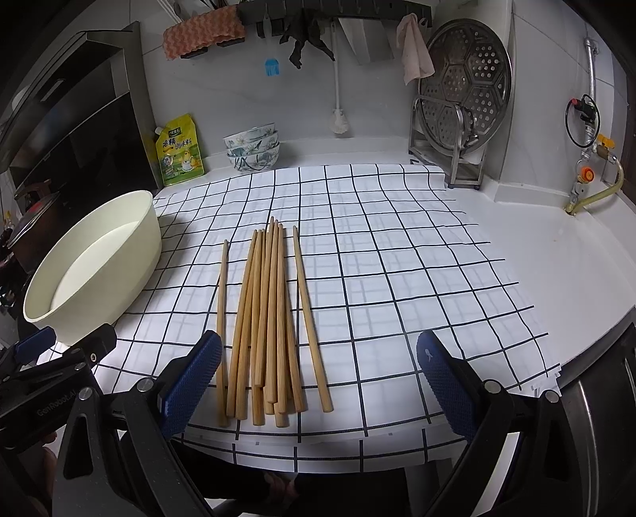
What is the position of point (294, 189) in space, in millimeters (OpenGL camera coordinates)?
(-44, 144, -415)

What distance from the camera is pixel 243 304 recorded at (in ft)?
0.773

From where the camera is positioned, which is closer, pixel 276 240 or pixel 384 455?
pixel 384 455

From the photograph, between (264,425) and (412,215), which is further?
(412,215)

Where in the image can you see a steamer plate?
(456,78)

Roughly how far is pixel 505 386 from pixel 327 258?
234 millimetres

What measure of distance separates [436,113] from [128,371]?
0.667 meters

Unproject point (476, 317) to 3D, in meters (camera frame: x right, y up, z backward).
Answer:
(0.158, -0.046, -0.206)

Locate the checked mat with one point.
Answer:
(396, 278)

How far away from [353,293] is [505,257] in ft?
0.731

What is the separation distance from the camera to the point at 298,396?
0.549 feet

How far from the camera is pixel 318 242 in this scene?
1.004ft

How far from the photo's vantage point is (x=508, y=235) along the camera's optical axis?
29.7 cm

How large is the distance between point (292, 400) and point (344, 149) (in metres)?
0.572

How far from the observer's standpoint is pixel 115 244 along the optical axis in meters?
0.314

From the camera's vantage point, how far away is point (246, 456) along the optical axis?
0.138 meters

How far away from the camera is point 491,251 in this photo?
0.889 feet

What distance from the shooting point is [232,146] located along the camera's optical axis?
425 millimetres
